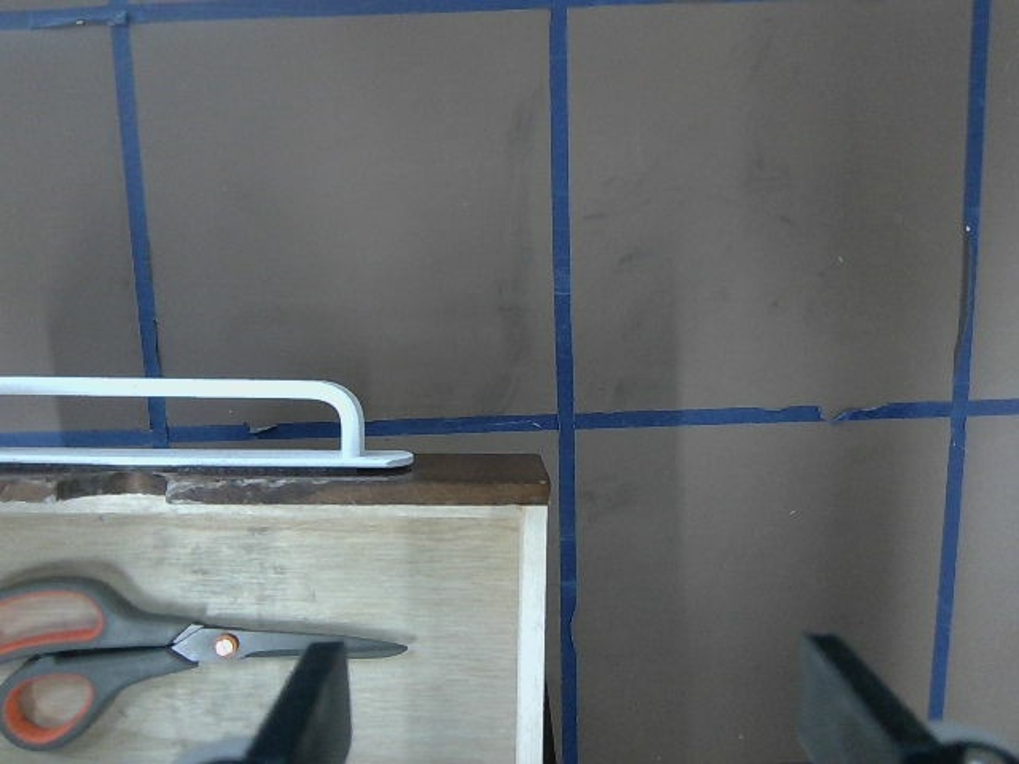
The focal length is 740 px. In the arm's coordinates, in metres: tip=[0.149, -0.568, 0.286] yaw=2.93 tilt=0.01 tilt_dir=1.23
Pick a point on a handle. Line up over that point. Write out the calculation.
Handle: at (352, 454)
Spot straight below the gripper: (546, 506)
Error right in the picture ≈ -0.076 m
Error up in the picture ≈ 0.017 m
Picture right, in the arm's axes = (cos(yaw), sin(yaw)) = (cos(2.93), sin(2.93)) = (-0.978, 0.210)
Picture up, in the arm's axes = (-sin(yaw), cos(yaw)) = (-0.210, -0.978)
Move = error right · picture right + error up · picture up = -0.076 · (-0.978, 0.210) + 0.017 · (-0.210, -0.978) = (0.071, -0.033) m
Goal = tip + move = (0.149, -0.568) + (0.071, -0.033) = (0.220, -0.601) m
Length of the move = √(0.071² + (-0.033)²) = 0.078 m
Lined up to begin with (within 0.02 m)? 0.078 ≥ 0.02, so no
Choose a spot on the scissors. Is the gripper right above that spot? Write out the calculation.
Scissors: at (86, 640)
Spot straight below the gripper: (546, 506)
Error right in the picture ≈ -0.204 m
Error up in the picture ≈ -0.070 m
Picture right, in the arm's axes = (cos(yaw), sin(yaw)) = (cos(2.93), sin(2.93)) = (-0.978, 0.210)
Picture up, in the arm's axes = (-sin(yaw), cos(yaw)) = (-0.210, -0.978)
Move = error right · picture right + error up · picture up = -0.204 · (-0.978, 0.210) + (-0.070) · (-0.210, -0.978) = (0.214, 0.026) m
Goal = tip + move = (0.149, -0.568) + (0.214, 0.026) = (0.363, -0.542) m
Length of the move = √(0.214² + 0.026²) = 0.216 m
Lined up (within 0.02 m)? 0.216 ≥ 0.02, so no
